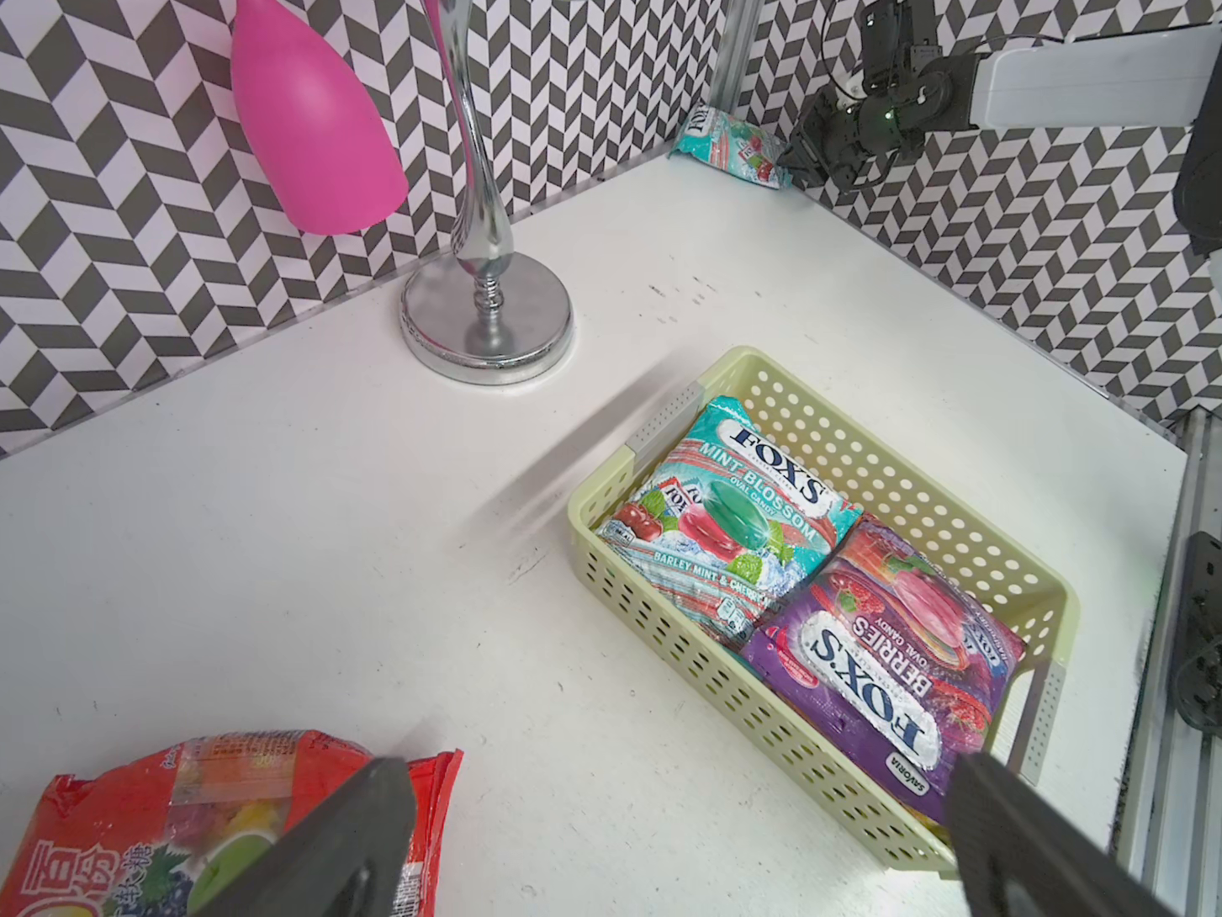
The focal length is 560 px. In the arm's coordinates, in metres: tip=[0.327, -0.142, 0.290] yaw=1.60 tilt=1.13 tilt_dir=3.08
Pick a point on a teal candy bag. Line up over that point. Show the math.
Teal candy bag: pixel (730, 526)
Going straight down, the gripper lands at: (563, 863)
Offset right in the image: about 0.091 m
Offset up in the image: about 0.164 m
Image right, in the arm's axes = (cos(yaw), sin(yaw)) = (cos(1.60), sin(1.60)) = (-0.029, 1.000)
Image up, in the arm's axes = (-sin(yaw), cos(yaw)) = (-1.000, -0.029)
Move = offset right * image right + offset up * image up = 0.091 * (-0.029, 1.000) + 0.164 * (-1.000, -0.029) = (-0.167, 0.086) m
Goal = tip + move = (0.327, -0.142) + (-0.167, 0.086) = (0.160, -0.056) m
Distance to move = sqrt((-0.167)^2 + 0.086^2) = 0.188 m
Lined up before the move (within 0.02 m)? 0.188 >= 0.02, so no
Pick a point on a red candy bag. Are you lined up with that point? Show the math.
Red candy bag: pixel (135, 845)
Going straight down, the gripper lands at: (563, 863)
Offset right in the image: about -0.184 m
Offset up in the image: about 0.003 m
Image right, in the arm's axes = (cos(yaw), sin(yaw)) = (cos(1.60), sin(1.60)) = (-0.029, 1.000)
Image up, in the arm's axes = (-sin(yaw), cos(yaw)) = (-1.000, -0.029)
Move = offset right * image right + offset up * image up = -0.184 * (-0.029, 1.000) + 0.003 * (-1.000, -0.029) = (0.002, -0.184) m
Goal = tip + move = (0.327, -0.142) + (0.002, -0.184) = (0.329, -0.326) m
Distance to move = sqrt(0.002^2 + (-0.184)^2) = 0.184 m
Lined up (within 0.02 m)? 0.184 >= 0.02, so no
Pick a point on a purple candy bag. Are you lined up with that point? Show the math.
Purple candy bag: pixel (881, 652)
Going straight down, the gripper lands at: (563, 863)
Offset right in the image: about 0.177 m
Offset up in the image: about 0.095 m
Image right, in the arm's axes = (cos(yaw), sin(yaw)) = (cos(1.60), sin(1.60)) = (-0.029, 1.000)
Image up, in the arm's axes = (-sin(yaw), cos(yaw)) = (-1.000, -0.029)
Move = offset right * image right + offset up * image up = 0.177 * (-0.029, 1.000) + 0.095 * (-1.000, -0.029) = (-0.100, 0.174) m
Goal = tip + move = (0.327, -0.142) + (-0.100, 0.174) = (0.227, 0.032) m
Distance to move = sqrt((-0.100)^2 + 0.174^2) = 0.201 m
Lined up (within 0.02 m)? 0.201 >= 0.02, so no
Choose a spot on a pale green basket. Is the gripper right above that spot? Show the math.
Pale green basket: pixel (808, 427)
Going straight down, the gripper lands at: (563, 863)
Offset right in the image: about 0.167 m
Offset up in the image: about 0.260 m
Image right, in the arm's axes = (cos(yaw), sin(yaw)) = (cos(1.60), sin(1.60)) = (-0.029, 1.000)
Image up, in the arm's axes = (-sin(yaw), cos(yaw)) = (-1.000, -0.029)
Move = offset right * image right + offset up * image up = 0.167 * (-0.029, 1.000) + 0.260 * (-1.000, -0.029) = (-0.265, 0.159) m
Goal = tip + move = (0.327, -0.142) + (-0.265, 0.159) = (0.062, 0.017) m
Distance to move = sqrt((-0.265)^2 + 0.159^2) = 0.309 m
Lined up (within 0.02 m)? 0.309 >= 0.02, so no
